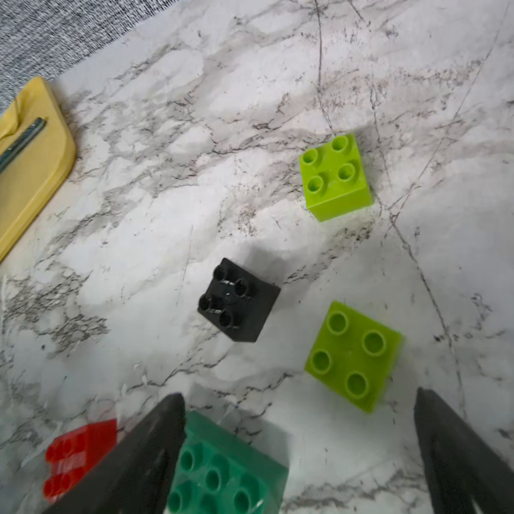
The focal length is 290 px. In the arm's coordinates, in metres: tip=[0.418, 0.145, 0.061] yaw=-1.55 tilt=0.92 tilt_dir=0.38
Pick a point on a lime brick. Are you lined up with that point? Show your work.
Lime brick: pixel (355, 352)
Going straight down, the gripper lands at: (340, 401)
Gap right in the picture ≈ 0.014 m
Gap up in the picture ≈ 0.020 m
Picture right, in the arm's axes = (cos(yaw), sin(yaw)) = (cos(-1.55), sin(-1.55)) = (0.021, -1.000)
Picture up, in the arm's axes = (-sin(yaw), cos(yaw)) = (1.000, 0.021)
Move = gap right × picture right + gap up × picture up = 0.014 × (0.021, -1.000) + 0.020 × (1.000, 0.021) = (0.020, -0.014) m
New position = tip + move = (0.418, 0.145) + (0.020, -0.014) = (0.438, 0.131) m
Length of the move = √(0.020² + (-0.014)²) = 0.024 m
Lined up (within 0.02 m)? 0.024 ≥ 0.02, so no
